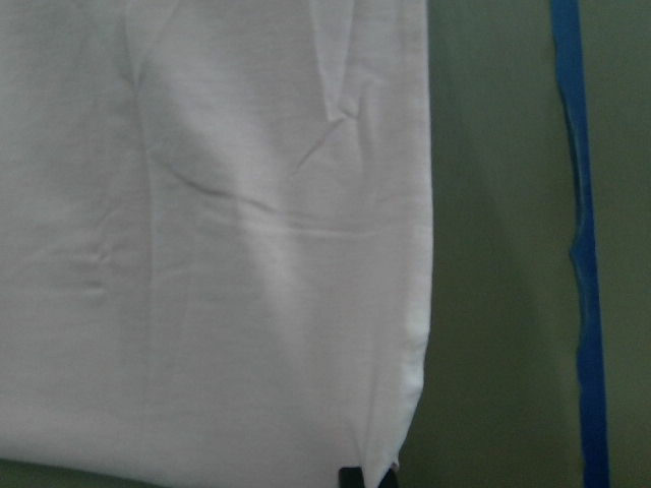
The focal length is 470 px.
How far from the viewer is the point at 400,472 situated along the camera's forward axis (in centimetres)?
19.0

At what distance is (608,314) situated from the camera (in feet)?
0.583

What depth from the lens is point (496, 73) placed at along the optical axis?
17.3 centimetres

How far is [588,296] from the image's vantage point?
177 mm

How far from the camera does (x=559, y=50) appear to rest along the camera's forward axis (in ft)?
0.558

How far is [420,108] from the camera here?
0.176m

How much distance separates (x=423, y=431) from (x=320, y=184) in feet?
0.349

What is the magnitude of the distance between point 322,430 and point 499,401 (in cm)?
7.0

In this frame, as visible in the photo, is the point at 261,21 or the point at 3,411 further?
the point at 3,411

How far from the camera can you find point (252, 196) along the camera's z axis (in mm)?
182

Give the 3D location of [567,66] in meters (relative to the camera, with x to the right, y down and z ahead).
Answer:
(0.087, -0.064, 0.170)

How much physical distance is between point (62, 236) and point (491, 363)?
179 millimetres

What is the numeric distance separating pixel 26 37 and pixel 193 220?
9.9 centimetres

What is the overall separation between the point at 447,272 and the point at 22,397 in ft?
0.603

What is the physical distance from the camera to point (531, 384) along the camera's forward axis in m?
0.183

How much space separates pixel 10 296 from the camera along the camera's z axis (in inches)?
7.67

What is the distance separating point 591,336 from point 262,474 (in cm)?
13.8

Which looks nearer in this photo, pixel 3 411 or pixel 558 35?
pixel 558 35

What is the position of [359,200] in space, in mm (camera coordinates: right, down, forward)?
(13, -16, 180)

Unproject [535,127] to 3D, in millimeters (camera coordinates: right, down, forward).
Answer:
(77, -43, 174)
